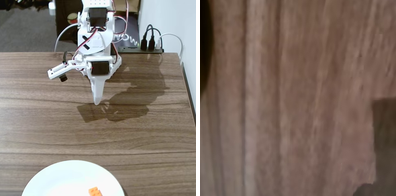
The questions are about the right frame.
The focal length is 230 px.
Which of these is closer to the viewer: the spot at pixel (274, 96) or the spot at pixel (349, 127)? The spot at pixel (349, 127)
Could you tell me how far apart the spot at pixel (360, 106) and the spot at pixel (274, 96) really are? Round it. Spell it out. Six centimetres
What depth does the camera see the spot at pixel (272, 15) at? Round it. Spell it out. Fourteen centimetres
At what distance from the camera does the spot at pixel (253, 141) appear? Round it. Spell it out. Eighteen centimetres
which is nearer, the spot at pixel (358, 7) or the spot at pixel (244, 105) The spot at pixel (358, 7)
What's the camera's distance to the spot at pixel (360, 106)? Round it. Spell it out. Twelve centimetres
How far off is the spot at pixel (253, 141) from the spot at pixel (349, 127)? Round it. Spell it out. Eight centimetres
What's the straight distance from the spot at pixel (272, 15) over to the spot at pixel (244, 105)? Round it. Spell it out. Seven centimetres
